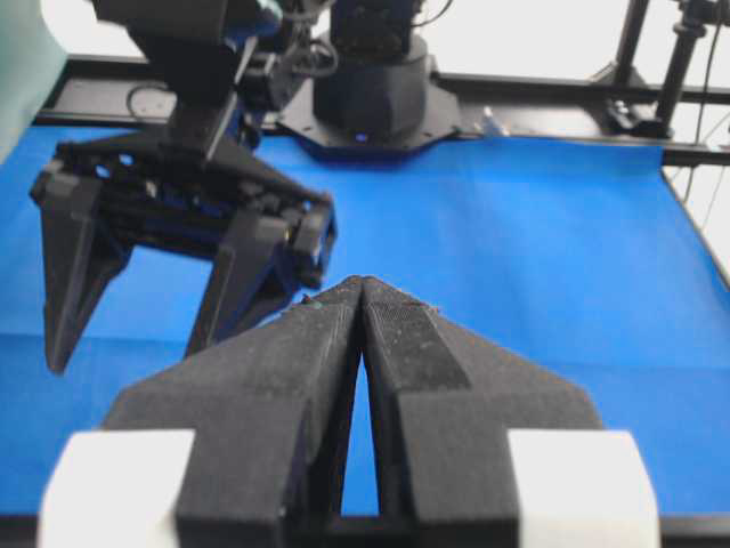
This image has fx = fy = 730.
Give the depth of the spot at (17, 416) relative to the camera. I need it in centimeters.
44
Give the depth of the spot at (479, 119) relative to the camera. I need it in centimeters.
78
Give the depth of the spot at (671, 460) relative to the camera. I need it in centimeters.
43
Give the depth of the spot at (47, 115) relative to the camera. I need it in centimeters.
73
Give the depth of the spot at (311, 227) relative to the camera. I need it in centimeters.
32
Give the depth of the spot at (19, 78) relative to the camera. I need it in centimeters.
71
